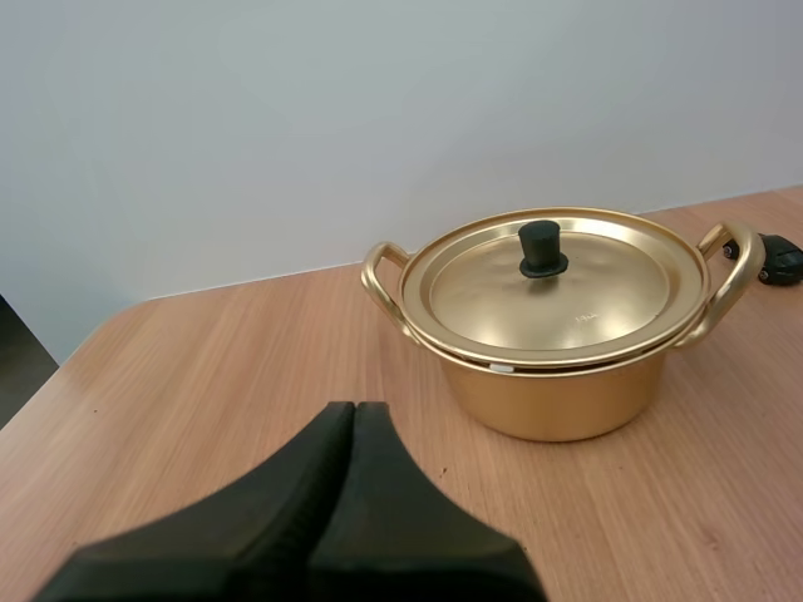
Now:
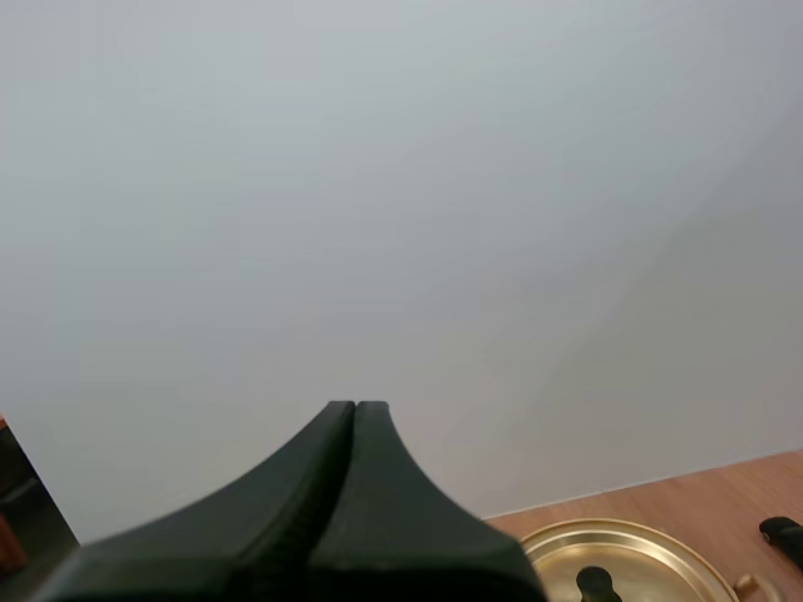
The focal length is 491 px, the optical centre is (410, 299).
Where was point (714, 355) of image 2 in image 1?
[718, 58]
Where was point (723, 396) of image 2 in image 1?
[714, 117]
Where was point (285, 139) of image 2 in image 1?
out of view
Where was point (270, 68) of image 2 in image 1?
out of view
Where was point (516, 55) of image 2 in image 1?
out of view
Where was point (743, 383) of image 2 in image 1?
[741, 100]
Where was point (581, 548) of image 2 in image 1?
hidden
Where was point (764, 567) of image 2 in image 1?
[720, 275]
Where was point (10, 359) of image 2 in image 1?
out of view
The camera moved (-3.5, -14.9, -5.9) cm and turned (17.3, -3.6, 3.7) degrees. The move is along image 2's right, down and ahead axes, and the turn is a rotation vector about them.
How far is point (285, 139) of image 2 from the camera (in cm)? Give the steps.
Same point in image 1: out of view, so can't triangulate
Depth ≈ 42.2 cm
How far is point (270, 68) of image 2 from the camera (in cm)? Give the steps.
Same point in image 1: out of view, so can't triangulate
Depth ≈ 40.4 cm
